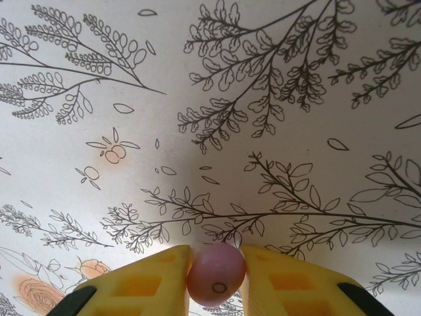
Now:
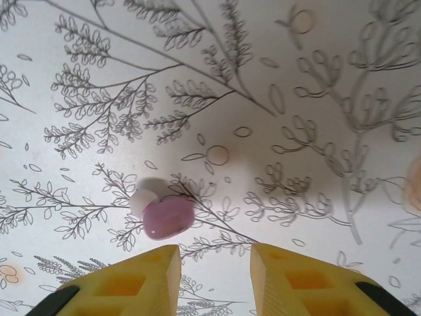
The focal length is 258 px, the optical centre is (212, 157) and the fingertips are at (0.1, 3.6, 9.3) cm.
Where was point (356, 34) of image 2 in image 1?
out of view
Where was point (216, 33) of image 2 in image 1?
out of view
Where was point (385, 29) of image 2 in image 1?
out of view
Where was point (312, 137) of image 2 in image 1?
out of view
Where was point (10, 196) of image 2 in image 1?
[143, 209]
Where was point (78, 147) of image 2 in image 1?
[224, 134]
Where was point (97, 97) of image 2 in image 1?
[252, 47]
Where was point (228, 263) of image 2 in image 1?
out of view
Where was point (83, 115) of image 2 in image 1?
[230, 82]
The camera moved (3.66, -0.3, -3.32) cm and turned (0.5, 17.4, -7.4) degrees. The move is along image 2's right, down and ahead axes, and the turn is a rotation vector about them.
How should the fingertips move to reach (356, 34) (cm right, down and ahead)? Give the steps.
Same point in image 1: out of view, so can't triangulate
Estimated depth ≈ 8.3 cm
Right of the camera = (x − centre x) × depth / focal length = (356 − 212) × 8.3 / 258 = 4.6 cm
Down from the camera = (y − centre y) × depth / focal length = (34 − 157) × 8.3 / 258 = -4.0 cm
From the fingertips = (right, down, depth) − fingertips = (4.6, -4.0, 8.3) − (0.1, 3.6, 9.3) = (4.5, -7.6, -1.0) cm
Between the fingers? no
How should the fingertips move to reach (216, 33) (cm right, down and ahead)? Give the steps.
Same point in image 1: out of view, so can't triangulate
Estimated depth ≈ 8.5 cm
Right of the camera = (x − centre x) × depth / focal length = (216 − 212) × 8.5 / 258 = 0.1 cm
Down from the camera = (y − centre y) × depth / focal length = (33 − 157) × 8.5 / 258 = -4.1 cm
From the fingertips = (right, down, depth) − fingertips = (0.1, -4.1, 8.5) − (0.1, 3.6, 9.3) = (0.0, -7.7, -0.8) cm
Between the fingers? no
